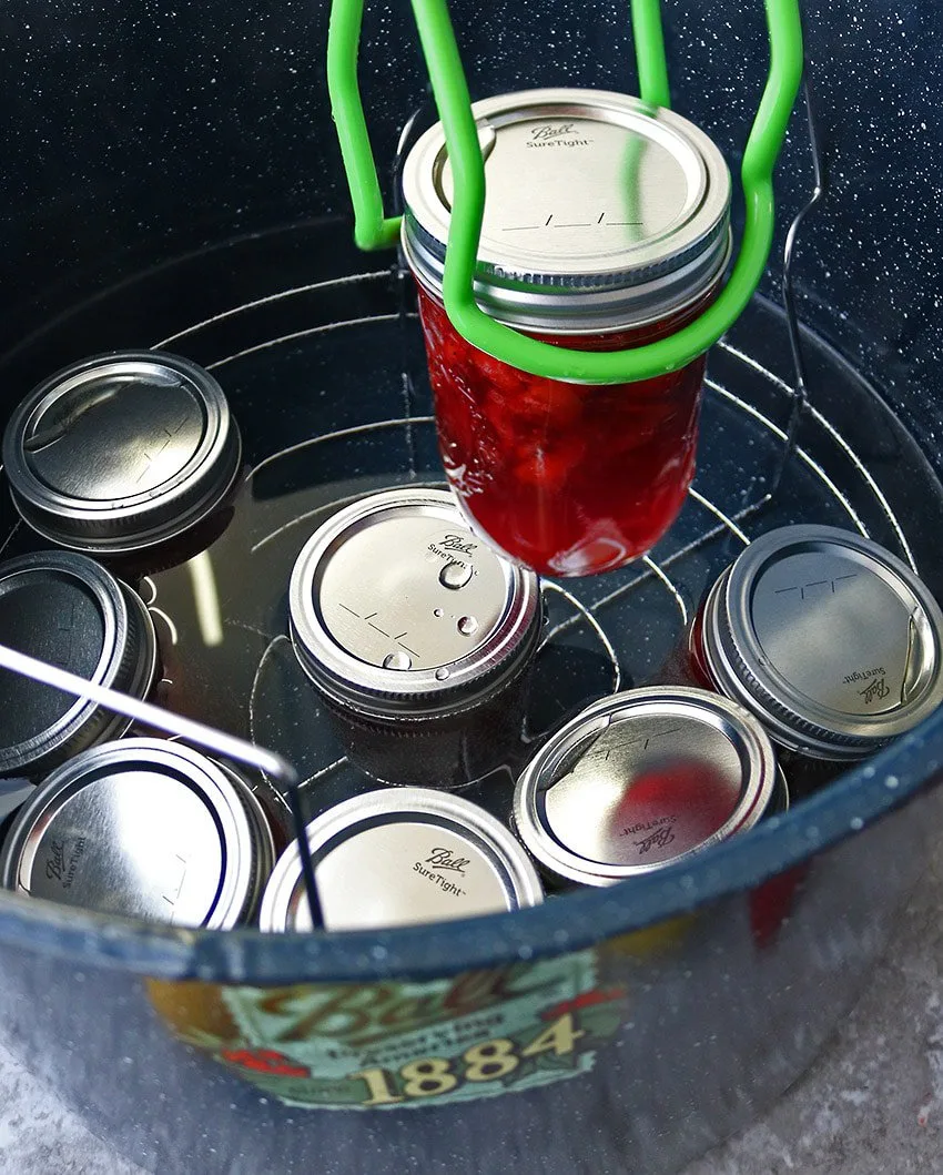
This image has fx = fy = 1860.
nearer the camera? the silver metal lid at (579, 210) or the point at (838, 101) The silver metal lid at (579, 210)
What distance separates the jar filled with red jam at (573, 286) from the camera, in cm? 39.6 cm
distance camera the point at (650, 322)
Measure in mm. 404 mm
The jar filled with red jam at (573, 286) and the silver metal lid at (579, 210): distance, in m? 0.028 m
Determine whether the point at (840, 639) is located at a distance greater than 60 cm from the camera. Nope
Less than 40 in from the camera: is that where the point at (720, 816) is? Yep
